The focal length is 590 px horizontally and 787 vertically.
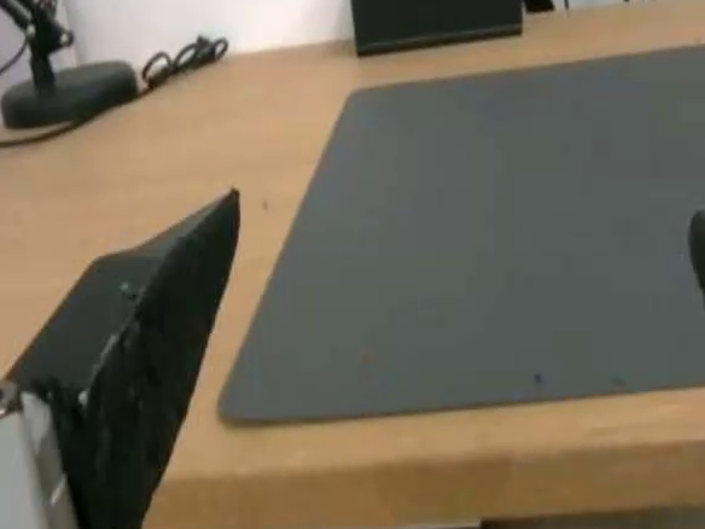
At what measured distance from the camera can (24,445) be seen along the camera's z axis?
0.249 ft

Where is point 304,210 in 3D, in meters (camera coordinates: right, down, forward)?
(-0.028, -0.026, 0.367)

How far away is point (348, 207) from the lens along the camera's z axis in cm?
36.2

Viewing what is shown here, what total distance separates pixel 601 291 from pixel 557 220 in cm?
6.1

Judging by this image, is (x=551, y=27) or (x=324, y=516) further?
(x=551, y=27)

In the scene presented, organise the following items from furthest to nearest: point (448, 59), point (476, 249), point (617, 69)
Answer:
point (448, 59) → point (617, 69) → point (476, 249)

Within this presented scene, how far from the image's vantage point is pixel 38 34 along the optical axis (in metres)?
0.699

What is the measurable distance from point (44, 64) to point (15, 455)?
737 mm

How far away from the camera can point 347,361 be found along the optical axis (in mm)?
245

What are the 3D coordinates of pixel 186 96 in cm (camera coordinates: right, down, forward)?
(-18.7, -14.6, 68.8)

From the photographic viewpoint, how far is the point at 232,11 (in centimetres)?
83.3

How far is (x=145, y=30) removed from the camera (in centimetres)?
86.2

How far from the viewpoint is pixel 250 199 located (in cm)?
40.5

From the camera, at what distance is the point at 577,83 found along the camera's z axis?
1.562 feet

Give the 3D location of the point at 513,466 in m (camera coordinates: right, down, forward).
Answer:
(0.056, 0.052, 0.198)

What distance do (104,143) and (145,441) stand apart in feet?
1.761

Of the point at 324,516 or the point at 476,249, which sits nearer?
the point at 324,516

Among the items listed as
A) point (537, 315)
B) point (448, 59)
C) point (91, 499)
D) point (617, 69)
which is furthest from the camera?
point (448, 59)

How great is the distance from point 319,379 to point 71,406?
16.0 centimetres

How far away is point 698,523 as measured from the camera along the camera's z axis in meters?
1.053

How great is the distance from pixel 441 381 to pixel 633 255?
11.0 centimetres

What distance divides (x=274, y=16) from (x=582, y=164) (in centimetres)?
58.1
